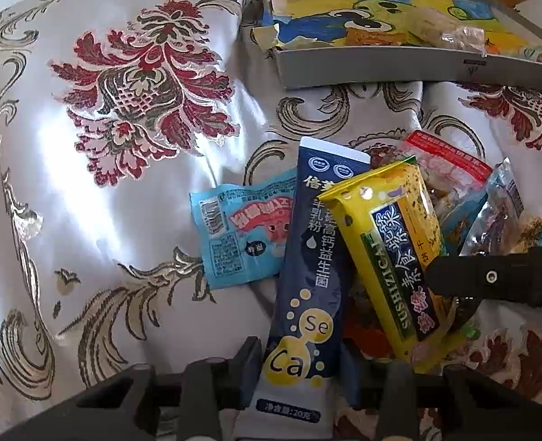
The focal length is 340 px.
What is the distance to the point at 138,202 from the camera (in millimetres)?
195

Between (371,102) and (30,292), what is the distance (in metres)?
0.269

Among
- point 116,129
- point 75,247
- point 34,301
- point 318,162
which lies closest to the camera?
point 34,301

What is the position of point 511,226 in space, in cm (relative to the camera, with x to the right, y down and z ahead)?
(15.9, -0.1, 18.3)

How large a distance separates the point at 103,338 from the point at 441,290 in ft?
0.476

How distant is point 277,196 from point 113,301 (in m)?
0.111

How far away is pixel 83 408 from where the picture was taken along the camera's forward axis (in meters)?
0.063

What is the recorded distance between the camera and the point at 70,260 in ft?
0.459

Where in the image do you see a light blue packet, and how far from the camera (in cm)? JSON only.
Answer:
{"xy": [242, 237], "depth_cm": 18.7}

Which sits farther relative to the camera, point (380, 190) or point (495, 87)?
point (495, 87)

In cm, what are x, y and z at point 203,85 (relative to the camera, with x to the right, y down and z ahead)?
(-5.3, -10.6, 24.3)

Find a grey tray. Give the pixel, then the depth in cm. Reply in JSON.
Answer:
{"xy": [387, 71], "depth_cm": 24.7}

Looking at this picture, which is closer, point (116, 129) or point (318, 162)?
point (318, 162)

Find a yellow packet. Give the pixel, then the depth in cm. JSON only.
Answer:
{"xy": [392, 259], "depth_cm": 15.3}

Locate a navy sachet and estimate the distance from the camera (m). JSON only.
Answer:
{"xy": [312, 268], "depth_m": 0.157}

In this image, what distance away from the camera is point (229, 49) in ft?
0.880

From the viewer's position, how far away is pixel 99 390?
0.074 m

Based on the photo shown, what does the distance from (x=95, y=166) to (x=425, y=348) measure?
8.66 inches

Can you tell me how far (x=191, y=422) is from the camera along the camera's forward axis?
0.063 meters

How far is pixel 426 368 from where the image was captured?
146mm

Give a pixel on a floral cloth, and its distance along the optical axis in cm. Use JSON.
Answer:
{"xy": [70, 232], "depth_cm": 15.0}

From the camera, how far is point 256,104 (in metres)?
0.271
